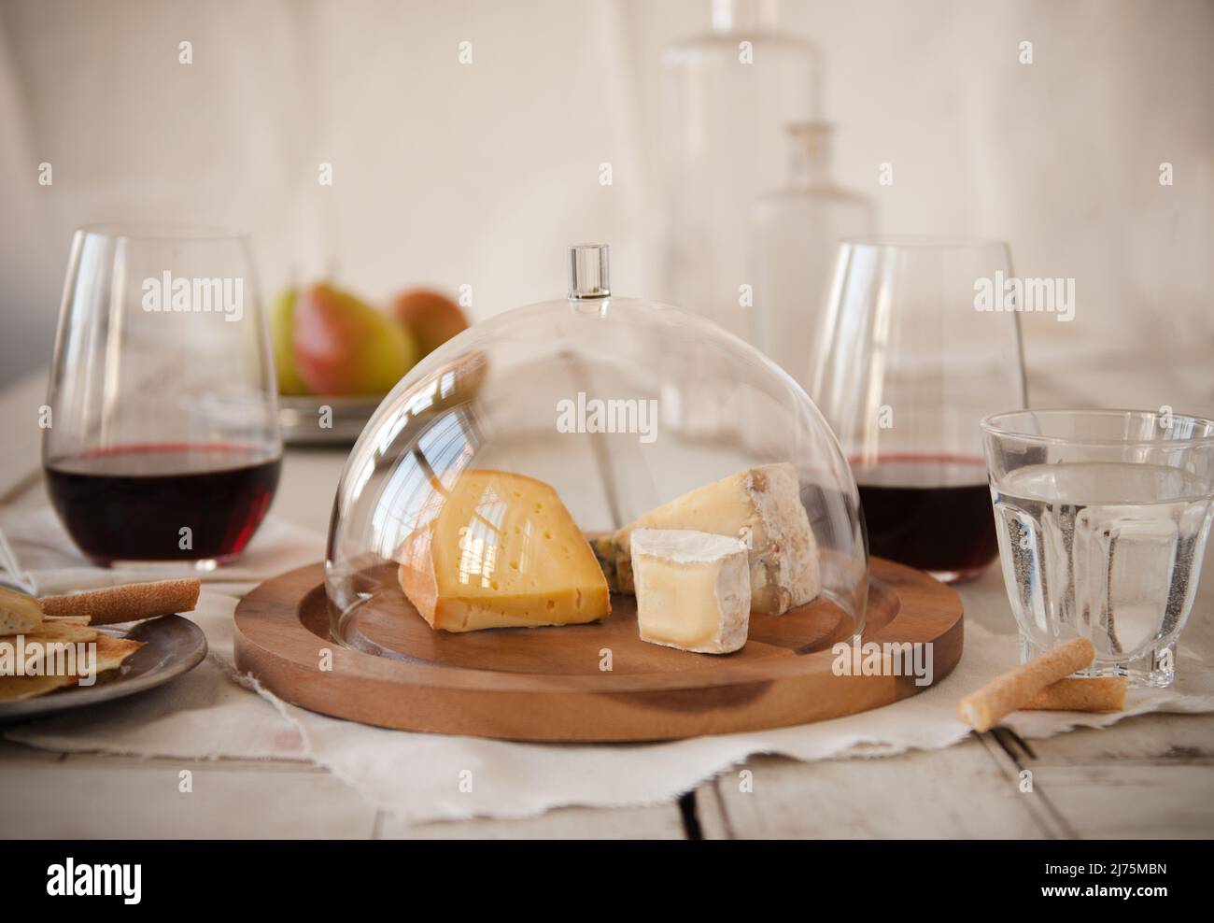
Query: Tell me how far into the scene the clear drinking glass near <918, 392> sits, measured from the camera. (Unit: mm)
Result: The camera is separated from the clear drinking glass near <918, 392> by 784 millimetres.
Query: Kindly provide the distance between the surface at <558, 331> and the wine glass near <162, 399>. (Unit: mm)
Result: The segment joining the surface at <558, 331> and the wine glass near <162, 399> has a length of 173 millimetres.
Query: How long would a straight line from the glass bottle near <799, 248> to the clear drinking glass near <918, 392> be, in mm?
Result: The straight-line distance between the glass bottle near <799, 248> and the clear drinking glass near <918, 392> is 277 millimetres.
